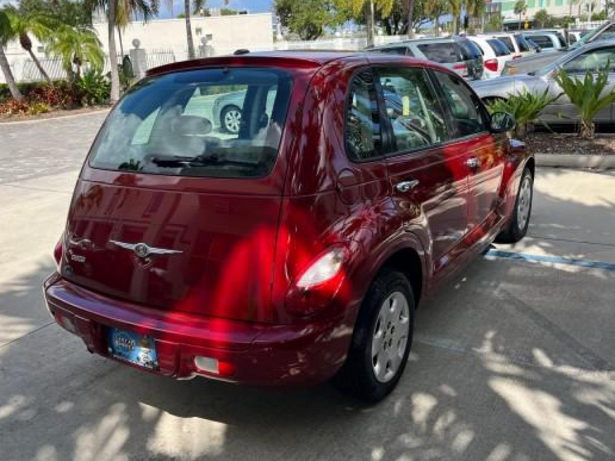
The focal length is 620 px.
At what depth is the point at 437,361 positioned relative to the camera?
12.1ft

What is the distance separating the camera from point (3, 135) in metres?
16.2

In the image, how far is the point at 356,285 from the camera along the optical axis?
2.80 meters

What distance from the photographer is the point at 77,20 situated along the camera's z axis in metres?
22.0

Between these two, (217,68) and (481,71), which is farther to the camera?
(481,71)

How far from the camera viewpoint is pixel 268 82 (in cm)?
299

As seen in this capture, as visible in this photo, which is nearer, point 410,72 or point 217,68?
point 217,68

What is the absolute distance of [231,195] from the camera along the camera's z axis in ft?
8.93

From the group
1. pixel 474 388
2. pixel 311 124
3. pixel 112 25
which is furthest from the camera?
pixel 112 25

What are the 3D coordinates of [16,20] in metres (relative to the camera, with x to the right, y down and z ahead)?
(-9.50, -6.87, 20.12)

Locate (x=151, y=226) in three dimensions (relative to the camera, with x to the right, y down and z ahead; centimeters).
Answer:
(-72, -2, 286)

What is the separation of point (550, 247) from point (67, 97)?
64.2ft

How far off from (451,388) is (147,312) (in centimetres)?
170

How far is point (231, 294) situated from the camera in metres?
2.68

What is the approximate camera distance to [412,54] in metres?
14.4

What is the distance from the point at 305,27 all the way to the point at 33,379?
5823 centimetres

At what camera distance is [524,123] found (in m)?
9.68

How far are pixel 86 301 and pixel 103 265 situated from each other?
21 centimetres

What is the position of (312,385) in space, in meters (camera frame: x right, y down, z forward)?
(0.02, 0.69, 2.78)

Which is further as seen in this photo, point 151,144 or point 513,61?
point 513,61

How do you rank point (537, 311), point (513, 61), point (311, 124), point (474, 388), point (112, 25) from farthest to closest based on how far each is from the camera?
1. point (112, 25)
2. point (513, 61)
3. point (537, 311)
4. point (474, 388)
5. point (311, 124)

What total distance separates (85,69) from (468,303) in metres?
21.1

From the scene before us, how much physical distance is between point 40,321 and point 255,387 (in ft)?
7.56
